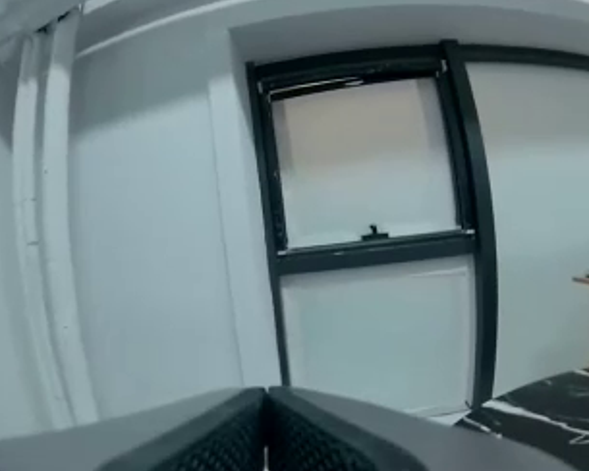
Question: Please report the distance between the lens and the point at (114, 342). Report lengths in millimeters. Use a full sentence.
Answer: The distance between the lens and the point at (114, 342) is 995 millimeters.

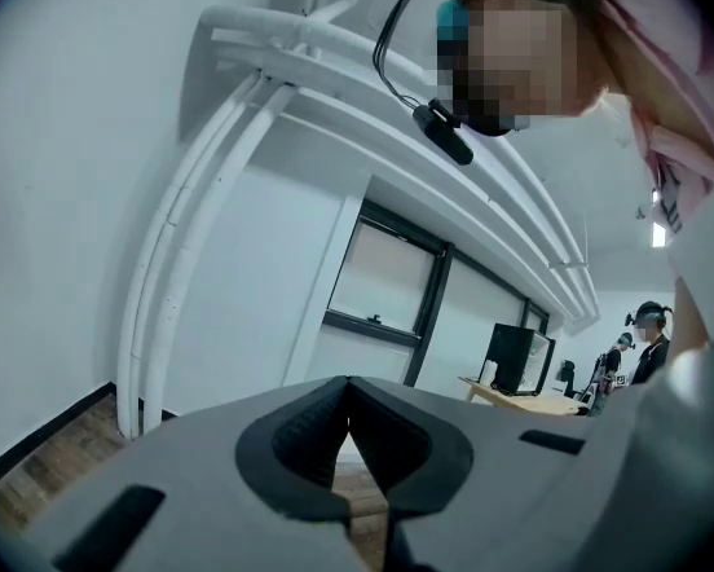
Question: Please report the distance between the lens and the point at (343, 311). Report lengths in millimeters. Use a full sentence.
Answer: The distance between the lens and the point at (343, 311) is 1381 millimeters.

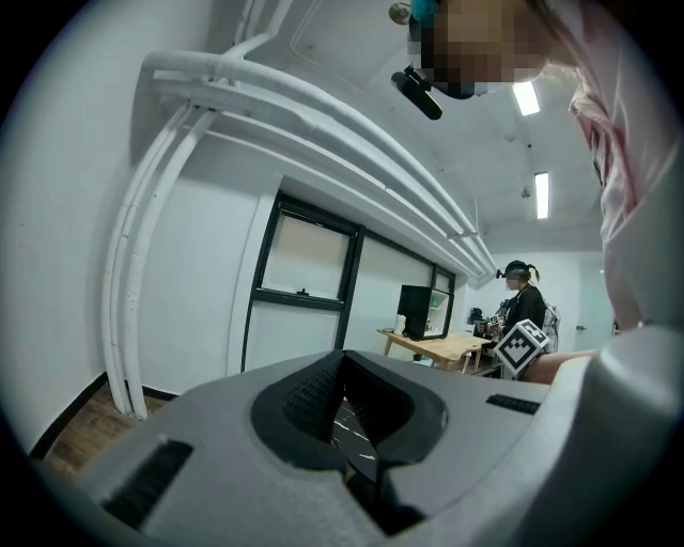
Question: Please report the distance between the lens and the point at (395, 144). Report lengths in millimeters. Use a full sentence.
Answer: The distance between the lens and the point at (395, 144) is 863 millimeters.

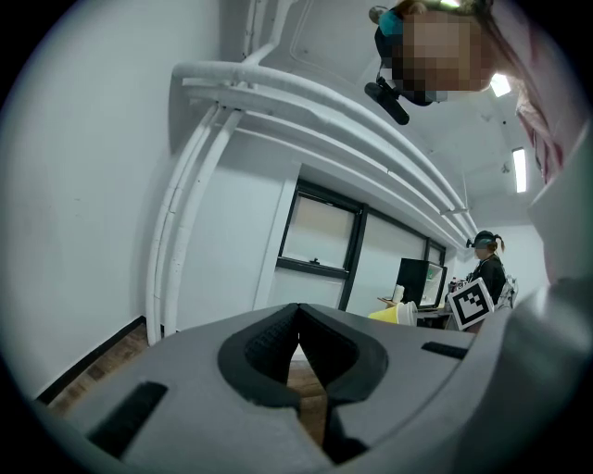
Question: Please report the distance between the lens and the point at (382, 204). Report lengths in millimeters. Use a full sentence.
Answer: The distance between the lens and the point at (382, 204) is 1473 millimeters.

